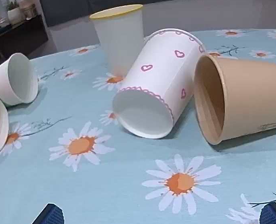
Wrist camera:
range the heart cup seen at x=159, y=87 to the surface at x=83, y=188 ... 0.095 meters
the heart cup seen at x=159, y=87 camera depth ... 0.185 meters
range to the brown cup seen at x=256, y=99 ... 0.154 meters
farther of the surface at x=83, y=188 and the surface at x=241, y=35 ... The surface at x=241, y=35
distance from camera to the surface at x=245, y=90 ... 0.151 meters
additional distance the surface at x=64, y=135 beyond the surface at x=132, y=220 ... 0.097 meters
